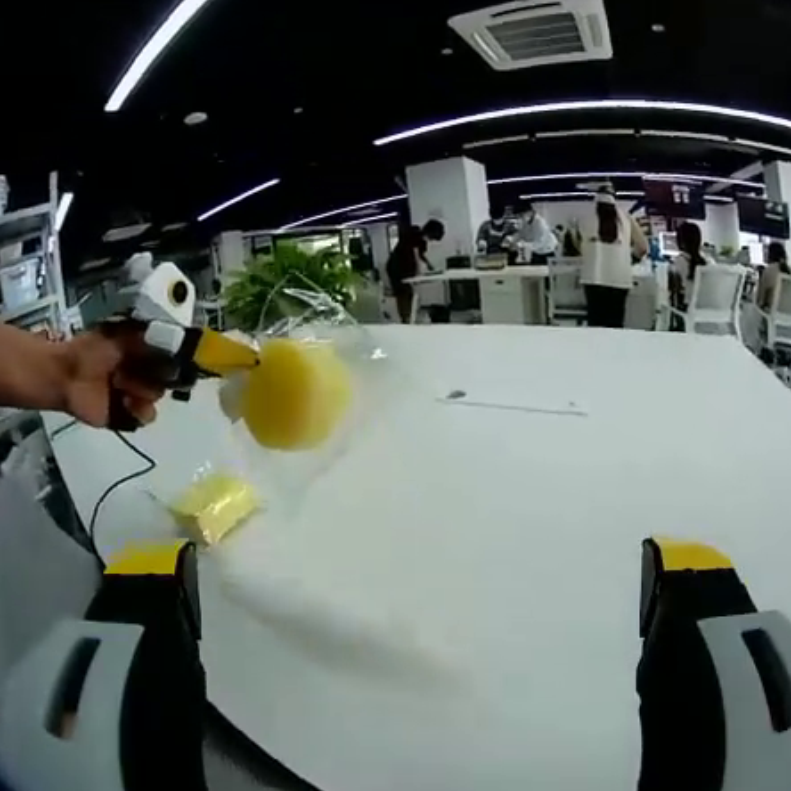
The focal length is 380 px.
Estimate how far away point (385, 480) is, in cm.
45.9
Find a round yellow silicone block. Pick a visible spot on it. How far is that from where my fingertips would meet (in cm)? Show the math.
Where the fingertips would meet: at (450, 535), depth ≈ 12.8 cm
Round yellow silicone block: at (296, 396), depth ≈ 24.2 cm
Forward = object depth − fingertip depth = 24.2 − 12.8 = 11.4 cm
Right of the fingertips ≈ -9.3 cm
Down from the fingertips ≈ -4.6 cm
Distance = √(forward² + right² + down²) = √(11.4² + (-9.3)² + (-4.6)²) = 15.4 cm
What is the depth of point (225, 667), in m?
0.200
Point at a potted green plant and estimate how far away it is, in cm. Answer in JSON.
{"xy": [257, 300], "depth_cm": 83.0}
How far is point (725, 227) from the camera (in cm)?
440.8
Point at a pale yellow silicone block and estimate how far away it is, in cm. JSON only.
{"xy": [216, 503], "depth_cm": 36.5}
